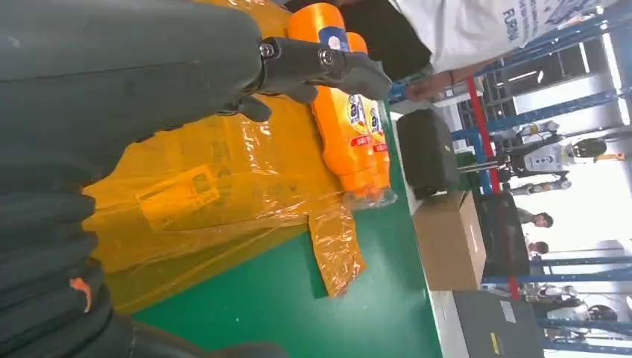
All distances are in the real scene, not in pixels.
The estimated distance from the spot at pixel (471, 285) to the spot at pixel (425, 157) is 13.4 inches.
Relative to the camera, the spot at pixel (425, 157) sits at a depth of 33.5 inches.
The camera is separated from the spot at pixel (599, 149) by 99.7 inches.
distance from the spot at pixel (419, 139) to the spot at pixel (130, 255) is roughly 29.8 inches
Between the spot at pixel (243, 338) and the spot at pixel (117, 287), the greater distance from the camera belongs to the spot at pixel (243, 338).
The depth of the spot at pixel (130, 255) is 9.6 inches.
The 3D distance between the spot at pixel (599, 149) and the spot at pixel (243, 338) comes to 127.5 inches.
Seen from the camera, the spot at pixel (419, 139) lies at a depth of 33.7 inches.
